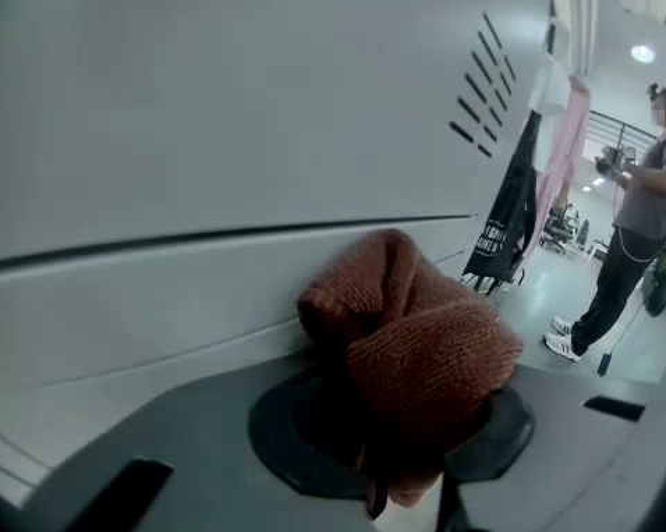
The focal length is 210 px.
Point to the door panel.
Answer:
[211, 96]

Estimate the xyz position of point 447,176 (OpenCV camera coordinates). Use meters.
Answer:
(0.056, -0.045, 0.088)

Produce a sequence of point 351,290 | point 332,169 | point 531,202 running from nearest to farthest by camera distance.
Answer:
point 332,169 < point 351,290 < point 531,202

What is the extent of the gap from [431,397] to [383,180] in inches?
3.29

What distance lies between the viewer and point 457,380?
0.063m

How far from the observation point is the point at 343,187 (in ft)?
0.218

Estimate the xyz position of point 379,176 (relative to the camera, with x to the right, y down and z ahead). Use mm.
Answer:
(16, -33, 71)

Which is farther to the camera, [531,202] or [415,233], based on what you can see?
[531,202]

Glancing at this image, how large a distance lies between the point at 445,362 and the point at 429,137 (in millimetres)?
91

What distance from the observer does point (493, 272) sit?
2.093 ft

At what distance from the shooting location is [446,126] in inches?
2.89

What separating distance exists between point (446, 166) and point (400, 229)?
40 mm

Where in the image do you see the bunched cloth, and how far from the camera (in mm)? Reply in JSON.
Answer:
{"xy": [413, 355], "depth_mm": 72}

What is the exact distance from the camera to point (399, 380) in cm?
7.3

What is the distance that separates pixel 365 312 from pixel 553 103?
92.8 cm

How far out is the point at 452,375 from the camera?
64 millimetres

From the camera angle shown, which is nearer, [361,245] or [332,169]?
[332,169]

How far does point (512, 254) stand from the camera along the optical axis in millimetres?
638

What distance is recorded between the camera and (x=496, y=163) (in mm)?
104

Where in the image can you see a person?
(636,234)
